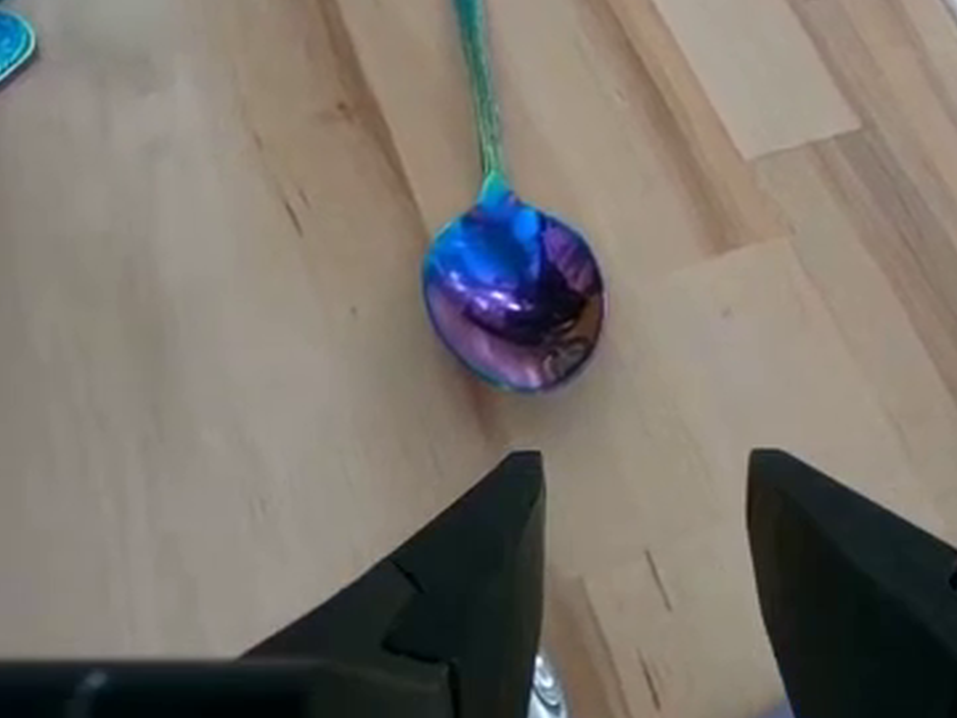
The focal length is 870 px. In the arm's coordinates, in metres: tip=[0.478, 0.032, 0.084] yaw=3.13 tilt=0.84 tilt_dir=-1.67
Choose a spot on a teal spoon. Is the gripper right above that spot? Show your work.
Teal spoon: at (505, 290)
Going straight down, the gripper lands at: (585, 604)
Offset right in the image ≈ -0.021 m
Offset up in the image ≈ 0.063 m
Image right, in the arm's axes = (cos(yaw), sin(yaw)) = (cos(3.13), sin(3.13)) = (-1.000, 0.012)
Image up, in the arm's axes = (-sin(yaw), cos(yaw)) = (-0.012, -1.000)
Move = offset right × image right + offset up × image up = -0.021 × (-1.000, 0.012) + 0.063 × (-0.012, -1.000) = (0.020, -0.063) m
Target = tip + move = (0.478, 0.032) + (0.020, -0.063) = (0.498, -0.031) m
Length of the move = √(0.020² + (-0.063)²) = 0.066 m
Lined up (within 0.02 m)? 0.066 ≥ 0.02, so no
